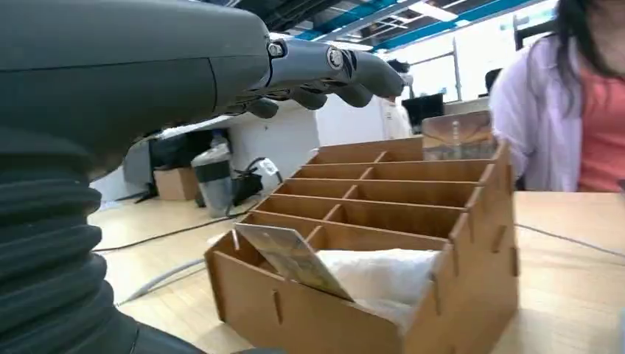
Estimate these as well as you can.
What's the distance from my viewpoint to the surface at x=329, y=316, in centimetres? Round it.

18

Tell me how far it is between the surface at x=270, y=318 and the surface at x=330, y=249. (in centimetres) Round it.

7

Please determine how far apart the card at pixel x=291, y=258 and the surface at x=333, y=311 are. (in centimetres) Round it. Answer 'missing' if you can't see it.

4

